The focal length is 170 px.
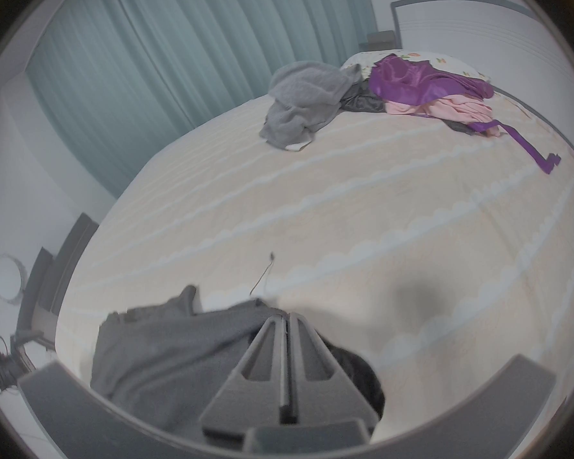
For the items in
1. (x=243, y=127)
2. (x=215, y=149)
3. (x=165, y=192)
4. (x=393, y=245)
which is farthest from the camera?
(x=243, y=127)

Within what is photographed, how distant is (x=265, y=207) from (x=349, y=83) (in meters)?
0.345

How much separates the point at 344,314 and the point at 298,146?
246 millimetres

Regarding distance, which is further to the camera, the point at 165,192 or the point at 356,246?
the point at 165,192

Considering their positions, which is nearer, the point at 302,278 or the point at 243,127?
the point at 302,278

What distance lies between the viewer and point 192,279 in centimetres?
17.0

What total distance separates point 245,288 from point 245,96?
4.925 feet

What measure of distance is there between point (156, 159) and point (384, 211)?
1.289 metres

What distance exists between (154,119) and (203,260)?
1.750 metres

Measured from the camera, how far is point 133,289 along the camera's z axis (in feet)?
0.641

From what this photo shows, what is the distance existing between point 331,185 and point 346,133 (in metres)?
0.136

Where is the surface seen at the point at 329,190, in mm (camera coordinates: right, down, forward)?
(48, -43, 182)

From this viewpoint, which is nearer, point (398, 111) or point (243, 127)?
point (398, 111)

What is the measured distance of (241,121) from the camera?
0.537 metres

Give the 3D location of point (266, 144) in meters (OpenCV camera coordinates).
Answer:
(-0.040, -0.169, 0.312)

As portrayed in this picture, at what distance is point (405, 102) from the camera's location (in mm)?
225

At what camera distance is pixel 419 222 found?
12.6 centimetres

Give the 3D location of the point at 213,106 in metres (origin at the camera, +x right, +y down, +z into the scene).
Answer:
(-0.603, -1.024, 1.122)

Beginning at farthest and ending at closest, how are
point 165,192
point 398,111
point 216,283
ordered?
point 165,192
point 398,111
point 216,283

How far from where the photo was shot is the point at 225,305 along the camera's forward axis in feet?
0.458

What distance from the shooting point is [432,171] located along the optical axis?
15.1cm

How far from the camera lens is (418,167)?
0.161 meters

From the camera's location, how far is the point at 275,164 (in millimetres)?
253
